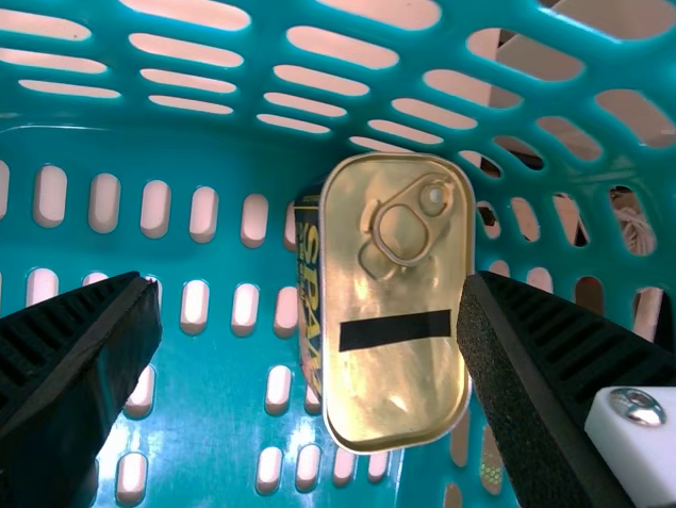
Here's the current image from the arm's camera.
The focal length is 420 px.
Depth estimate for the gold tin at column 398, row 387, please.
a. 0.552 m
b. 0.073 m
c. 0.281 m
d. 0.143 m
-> d
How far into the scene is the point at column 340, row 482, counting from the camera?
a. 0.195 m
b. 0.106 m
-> a
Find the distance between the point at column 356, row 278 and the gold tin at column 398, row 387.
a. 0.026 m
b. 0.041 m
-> b
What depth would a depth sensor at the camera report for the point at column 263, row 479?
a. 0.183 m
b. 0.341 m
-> a
